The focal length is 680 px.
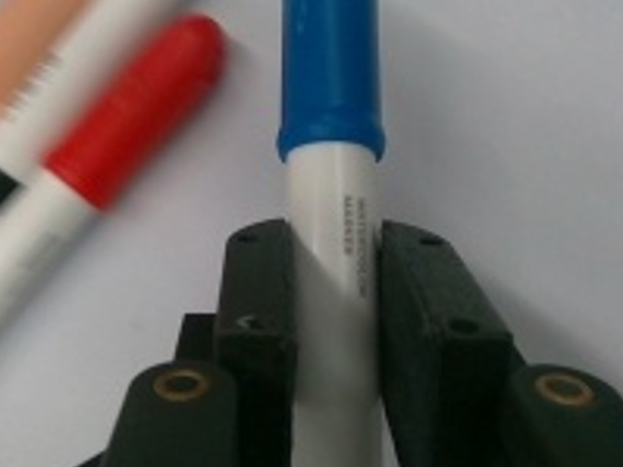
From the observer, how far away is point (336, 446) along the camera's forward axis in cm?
8.7

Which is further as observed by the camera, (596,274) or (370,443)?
(596,274)

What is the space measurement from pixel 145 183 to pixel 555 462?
0.111m

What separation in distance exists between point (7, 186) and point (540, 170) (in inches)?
4.43

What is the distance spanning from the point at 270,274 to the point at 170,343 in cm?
6.2

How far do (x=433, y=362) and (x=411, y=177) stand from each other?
0.080 m

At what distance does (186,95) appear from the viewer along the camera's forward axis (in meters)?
0.143

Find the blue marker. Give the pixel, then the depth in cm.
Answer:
[330,164], 9.7 cm

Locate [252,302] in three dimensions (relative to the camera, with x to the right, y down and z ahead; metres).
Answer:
(-0.007, 0.008, 0.078)

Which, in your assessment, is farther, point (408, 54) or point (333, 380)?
point (408, 54)

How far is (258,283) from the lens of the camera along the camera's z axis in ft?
0.272

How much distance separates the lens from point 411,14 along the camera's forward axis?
0.159m

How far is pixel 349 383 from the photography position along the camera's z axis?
89mm

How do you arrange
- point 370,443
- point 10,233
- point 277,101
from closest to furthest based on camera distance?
point 370,443, point 10,233, point 277,101

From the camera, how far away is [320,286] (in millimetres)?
93

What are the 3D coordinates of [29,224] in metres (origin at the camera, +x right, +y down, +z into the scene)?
(-0.057, -0.002, 0.134)

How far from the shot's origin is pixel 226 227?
0.480 feet

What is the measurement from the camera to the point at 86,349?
0.140m
